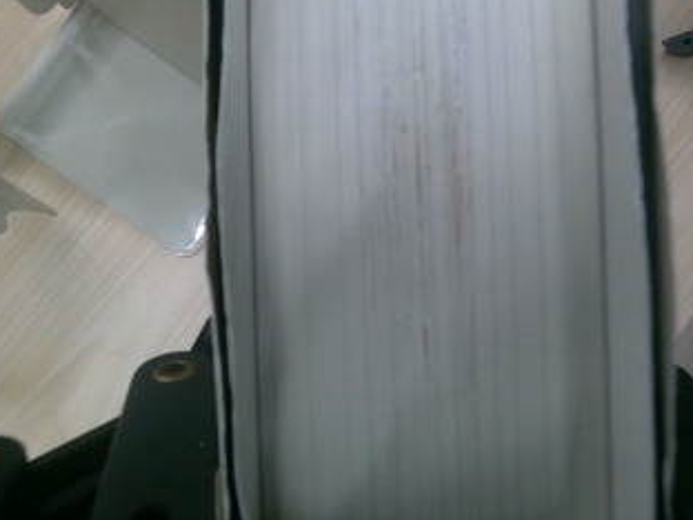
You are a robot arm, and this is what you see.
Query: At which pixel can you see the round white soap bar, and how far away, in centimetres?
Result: round white soap bar not found
Query: page block visible? Yes or no?
Result: yes
